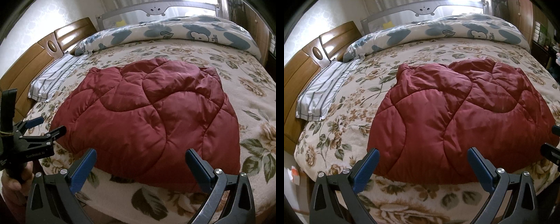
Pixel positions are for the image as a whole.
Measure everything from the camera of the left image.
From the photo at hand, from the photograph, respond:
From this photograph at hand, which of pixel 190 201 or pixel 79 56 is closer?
pixel 190 201

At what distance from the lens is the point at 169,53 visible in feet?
1.666

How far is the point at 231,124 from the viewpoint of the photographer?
138 millimetres

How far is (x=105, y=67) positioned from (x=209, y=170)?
2.217 feet

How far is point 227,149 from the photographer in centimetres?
11.8

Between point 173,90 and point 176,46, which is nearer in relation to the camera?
point 173,90

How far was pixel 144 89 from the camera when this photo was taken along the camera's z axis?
0.207 meters

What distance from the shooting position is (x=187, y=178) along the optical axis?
12.4cm

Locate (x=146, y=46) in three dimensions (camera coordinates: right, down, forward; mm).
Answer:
(45, -525, 651)

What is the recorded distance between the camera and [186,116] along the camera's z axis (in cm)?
16.0

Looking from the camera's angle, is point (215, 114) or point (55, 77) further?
point (55, 77)

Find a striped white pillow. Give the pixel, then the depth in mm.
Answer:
(53, 79), 693 mm

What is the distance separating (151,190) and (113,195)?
0.274ft

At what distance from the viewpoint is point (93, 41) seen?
854mm

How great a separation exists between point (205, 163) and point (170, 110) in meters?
0.107

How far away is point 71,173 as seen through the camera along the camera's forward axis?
0.063m

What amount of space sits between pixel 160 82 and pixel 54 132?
225 mm

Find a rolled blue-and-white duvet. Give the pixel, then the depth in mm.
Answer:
(172, 32), 606 mm

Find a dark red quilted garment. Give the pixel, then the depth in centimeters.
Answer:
(147, 117), 17.2 centimeters

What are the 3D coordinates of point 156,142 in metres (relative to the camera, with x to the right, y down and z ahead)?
(0.023, 0.036, 0.148)
